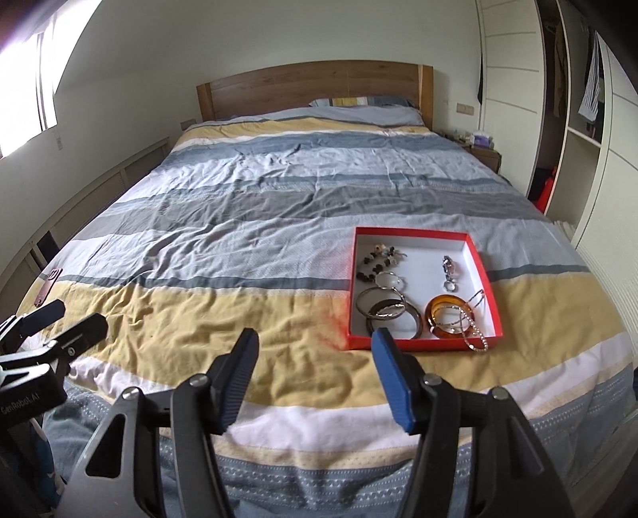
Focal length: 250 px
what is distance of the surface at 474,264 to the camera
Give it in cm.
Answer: around 33.7cm
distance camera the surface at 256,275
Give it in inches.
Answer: around 15.4in
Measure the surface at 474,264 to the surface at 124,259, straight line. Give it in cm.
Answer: around 72.5cm
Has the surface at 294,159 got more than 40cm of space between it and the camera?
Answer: yep
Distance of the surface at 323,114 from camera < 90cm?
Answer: nope
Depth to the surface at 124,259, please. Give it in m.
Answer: around 0.454m
